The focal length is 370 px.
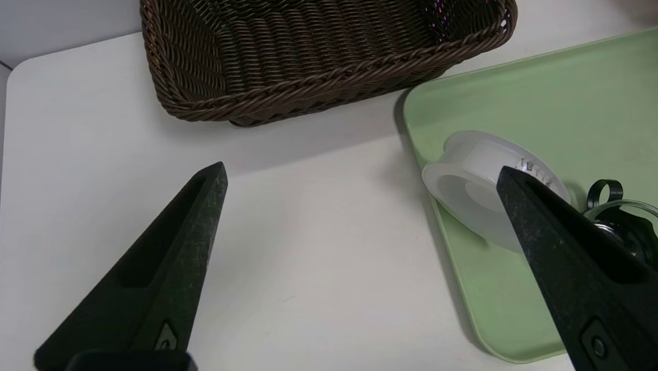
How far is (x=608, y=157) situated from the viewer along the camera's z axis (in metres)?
0.346

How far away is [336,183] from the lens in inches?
14.19

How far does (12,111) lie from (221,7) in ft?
0.881

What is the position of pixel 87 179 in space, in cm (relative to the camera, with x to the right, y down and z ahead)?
(-25.4, -0.7, 38.4)

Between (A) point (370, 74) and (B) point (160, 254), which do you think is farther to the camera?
(A) point (370, 74)

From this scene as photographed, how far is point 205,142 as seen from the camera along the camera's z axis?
386 millimetres

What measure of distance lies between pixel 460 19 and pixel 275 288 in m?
0.309

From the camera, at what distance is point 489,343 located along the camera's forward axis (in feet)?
0.996

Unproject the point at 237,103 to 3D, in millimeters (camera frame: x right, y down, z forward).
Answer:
(-70, -63, 282)

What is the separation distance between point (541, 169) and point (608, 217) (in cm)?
11.5

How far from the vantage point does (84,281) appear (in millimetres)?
350

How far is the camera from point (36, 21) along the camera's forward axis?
0.398 metres

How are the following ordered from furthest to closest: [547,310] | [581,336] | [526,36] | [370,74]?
[526,36]
[547,310]
[370,74]
[581,336]

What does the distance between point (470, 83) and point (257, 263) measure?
0.282 m

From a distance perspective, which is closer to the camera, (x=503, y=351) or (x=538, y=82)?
(x=503, y=351)

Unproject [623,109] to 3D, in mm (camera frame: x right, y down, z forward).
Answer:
(296, -76, 360)

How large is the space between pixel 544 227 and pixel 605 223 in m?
0.285

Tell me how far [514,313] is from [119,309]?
1.061 ft

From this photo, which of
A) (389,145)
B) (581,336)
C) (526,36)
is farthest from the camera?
(526,36)

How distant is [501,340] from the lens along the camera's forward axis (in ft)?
0.995

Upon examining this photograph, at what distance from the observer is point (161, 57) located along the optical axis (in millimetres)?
297

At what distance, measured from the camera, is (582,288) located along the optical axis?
0.080m

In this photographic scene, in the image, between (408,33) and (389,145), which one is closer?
(389,145)
